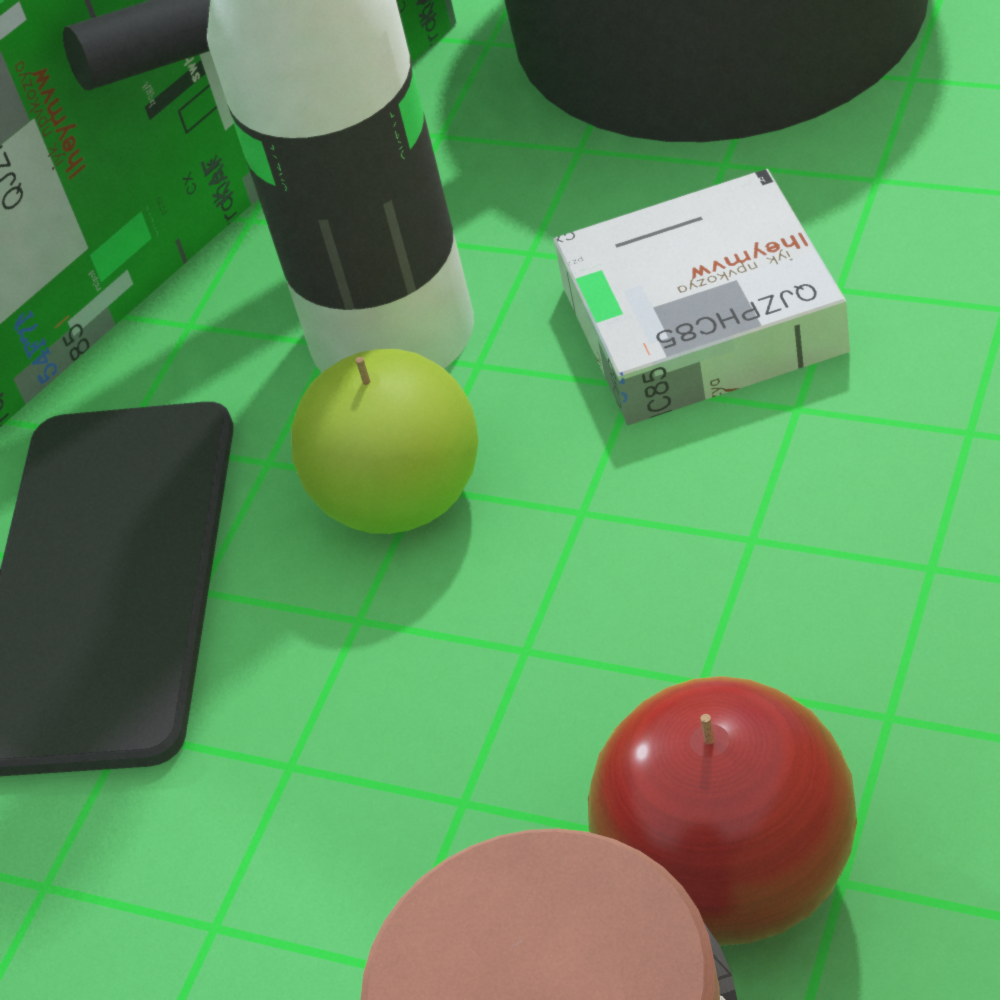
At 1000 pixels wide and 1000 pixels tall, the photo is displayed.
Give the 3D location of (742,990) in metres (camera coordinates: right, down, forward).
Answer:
(0.066, 0.133, 0.602)

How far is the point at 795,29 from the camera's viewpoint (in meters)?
0.796

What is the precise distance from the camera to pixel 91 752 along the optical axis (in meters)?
0.682

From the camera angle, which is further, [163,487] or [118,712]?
[163,487]

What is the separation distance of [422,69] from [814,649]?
33.2cm

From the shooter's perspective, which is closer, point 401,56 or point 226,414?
point 401,56

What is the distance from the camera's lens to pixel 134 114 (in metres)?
0.783

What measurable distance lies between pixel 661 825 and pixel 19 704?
9.15 inches

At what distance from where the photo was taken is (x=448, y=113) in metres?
0.868

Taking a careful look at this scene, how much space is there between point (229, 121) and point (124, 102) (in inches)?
2.17

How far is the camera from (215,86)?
0.809 m

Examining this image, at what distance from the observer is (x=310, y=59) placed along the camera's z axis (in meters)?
0.669

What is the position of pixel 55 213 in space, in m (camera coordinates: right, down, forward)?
(-0.155, -0.100, 0.773)

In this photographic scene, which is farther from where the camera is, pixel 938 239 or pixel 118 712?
pixel 938 239

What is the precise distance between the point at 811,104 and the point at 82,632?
332 mm

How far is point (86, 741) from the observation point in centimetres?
68.5

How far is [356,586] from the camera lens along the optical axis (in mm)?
718

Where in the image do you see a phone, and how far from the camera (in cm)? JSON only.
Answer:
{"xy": [108, 586], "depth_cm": 72.5}
